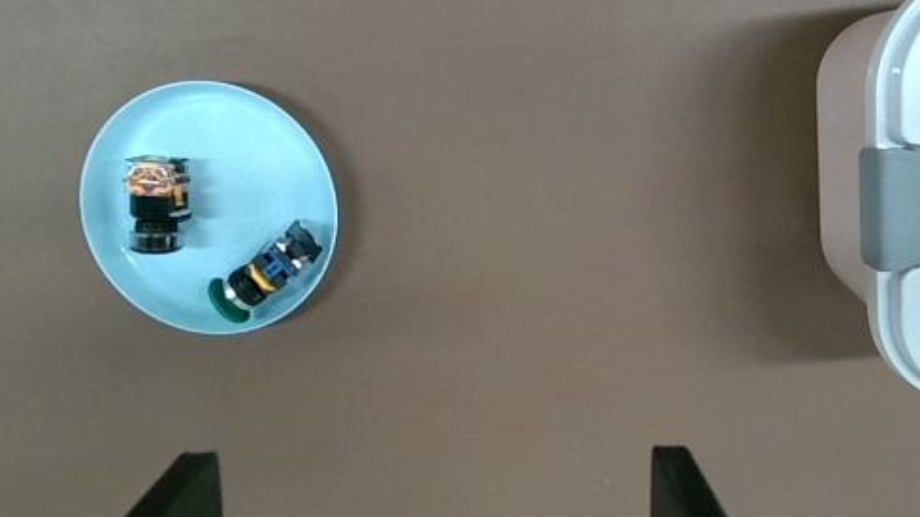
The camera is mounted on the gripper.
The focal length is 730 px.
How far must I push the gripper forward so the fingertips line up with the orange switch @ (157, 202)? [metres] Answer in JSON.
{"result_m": 0.341}

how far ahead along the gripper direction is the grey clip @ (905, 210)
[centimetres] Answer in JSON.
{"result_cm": 21.0}

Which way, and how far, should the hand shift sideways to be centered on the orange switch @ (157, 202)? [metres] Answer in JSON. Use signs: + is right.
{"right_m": -0.218}

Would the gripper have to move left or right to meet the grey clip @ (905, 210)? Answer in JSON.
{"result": "right"}

